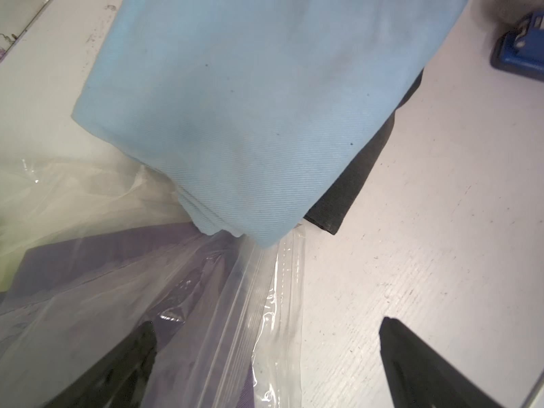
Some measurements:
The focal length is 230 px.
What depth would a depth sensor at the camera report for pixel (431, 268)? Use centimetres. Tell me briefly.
Approximately 21.4 centimetres.
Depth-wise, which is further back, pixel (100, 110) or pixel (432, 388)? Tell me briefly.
Pixel (100, 110), by depth.
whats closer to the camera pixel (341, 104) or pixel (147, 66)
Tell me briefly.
Pixel (341, 104), it seems.
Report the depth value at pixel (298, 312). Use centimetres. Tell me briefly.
Depth: 22.3 centimetres.
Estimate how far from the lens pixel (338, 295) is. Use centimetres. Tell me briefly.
Roughly 22.0 centimetres from the viewpoint.
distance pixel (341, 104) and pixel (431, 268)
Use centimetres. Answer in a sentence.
The distance is about 16.8 centimetres.
